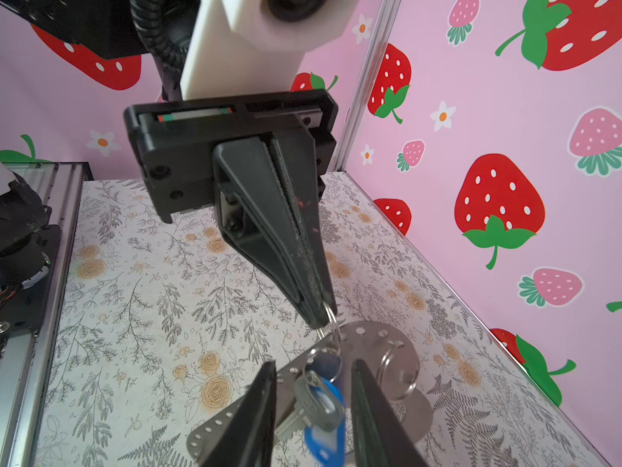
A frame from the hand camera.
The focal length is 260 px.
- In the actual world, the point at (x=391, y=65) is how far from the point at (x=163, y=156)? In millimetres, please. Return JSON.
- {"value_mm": 803}
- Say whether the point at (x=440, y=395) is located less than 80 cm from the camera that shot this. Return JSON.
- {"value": true}
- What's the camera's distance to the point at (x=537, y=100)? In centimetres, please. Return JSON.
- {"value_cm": 46.1}
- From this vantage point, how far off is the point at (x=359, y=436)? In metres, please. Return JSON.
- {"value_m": 0.080}
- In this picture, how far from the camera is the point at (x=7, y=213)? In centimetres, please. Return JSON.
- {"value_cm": 32.7}
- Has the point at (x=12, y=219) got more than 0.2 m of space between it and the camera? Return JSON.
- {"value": true}
